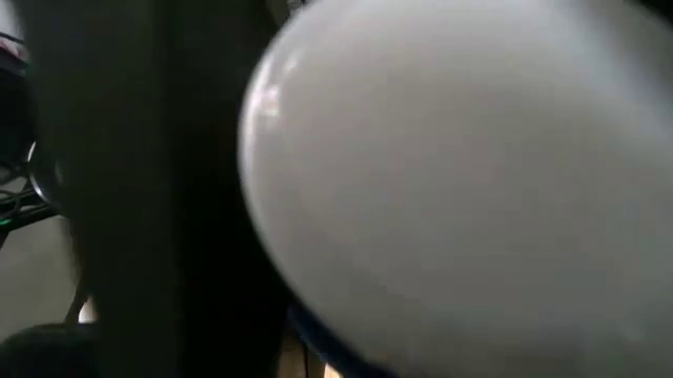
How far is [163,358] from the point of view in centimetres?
3.5

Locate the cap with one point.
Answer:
[473, 179]

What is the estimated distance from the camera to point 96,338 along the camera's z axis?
3.5 cm

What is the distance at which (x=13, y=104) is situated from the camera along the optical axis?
425mm

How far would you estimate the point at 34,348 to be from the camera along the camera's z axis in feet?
0.113

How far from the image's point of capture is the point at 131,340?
1.36 inches
